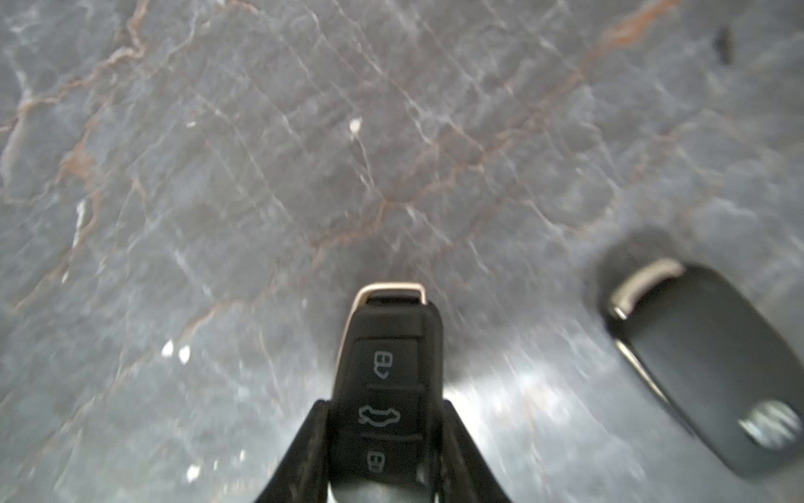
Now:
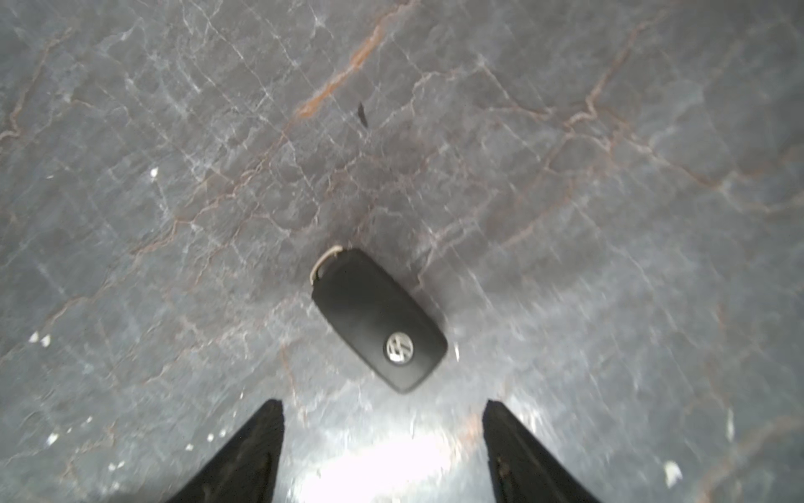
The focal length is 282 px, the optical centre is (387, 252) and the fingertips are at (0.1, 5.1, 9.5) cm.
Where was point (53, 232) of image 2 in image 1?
[196, 207]
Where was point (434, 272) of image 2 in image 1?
[787, 302]
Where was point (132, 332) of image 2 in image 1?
[307, 352]
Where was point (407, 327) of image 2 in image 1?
[793, 398]
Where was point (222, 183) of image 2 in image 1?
[465, 148]
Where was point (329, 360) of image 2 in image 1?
[592, 410]
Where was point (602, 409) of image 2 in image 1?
out of view
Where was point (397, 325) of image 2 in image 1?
[777, 393]
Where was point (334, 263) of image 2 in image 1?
[689, 296]
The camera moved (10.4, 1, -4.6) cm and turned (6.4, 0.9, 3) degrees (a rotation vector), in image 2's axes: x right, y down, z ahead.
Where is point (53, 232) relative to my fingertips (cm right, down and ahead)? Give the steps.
Match in image 1: (196, 207)
Lens distortion: small
Corrected for the turn = (196, 207) rotated by (-6.4, -0.9, -3) degrees = (190, 249)
Parallax in x = 190 - 53 = 137 px
Pixels from centre = 190 - 387 = -197 px
Depth = (focal length · move right - pixels from centre · move ahead) / parallax = (282 · 10.4 - (-197) · (-4.6)) / 137 = (2932.8 - 906.2) / 137 = 2026.6 / 137 = 14.8 cm
Right of the camera = (x - centre x) · depth / focal length = (53 - 387) · 14.8 / 282 = -17.5 cm
Down from the camera = (y - centre y) · depth / focal length = (232 - 252) · 14.8 / 282 = -1.0 cm
Offset = (right, down, depth) - fingertips = (-17.5, -1.0, 14.8) - (0.1, 5.1, 9.5) = (-17.6, -6.1, 5.3) cm
If I closed now, would that point be between the fingertips? no
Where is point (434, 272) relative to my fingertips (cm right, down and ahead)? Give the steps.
Match in image 1: (787, 302)
Lens distortion: small
Corrected for the turn = (787, 302) rotated by (-6.4, -0.9, -3) degrees = (785, 313)
Parallax in x = 785 - 434 = 351 px
Pixels from centre = 785 - 387 = 398 px
Depth = (focal length · move right - pixels from centre · move ahead) / parallax = (282 · 10.4 - 398 · (-4.6)) / 351 = (2932.8 - (-1830.8)) / 351 = 4763.6 / 351 = 13.6 cm
Right of the camera = (x - centre x) · depth / focal length = (434 - 387) · 13.6 / 282 = 2.3 cm
Down from the camera = (y - centre y) · depth / focal length = (272 - 252) · 13.6 / 282 = 1.0 cm
Offset = (right, down, depth) - fingertips = (2.3, 1.0, 13.6) - (0.1, 5.1, 9.5) = (2.2, -4.1, 4.1) cm
If I closed now, would that point be between the fingertips? no
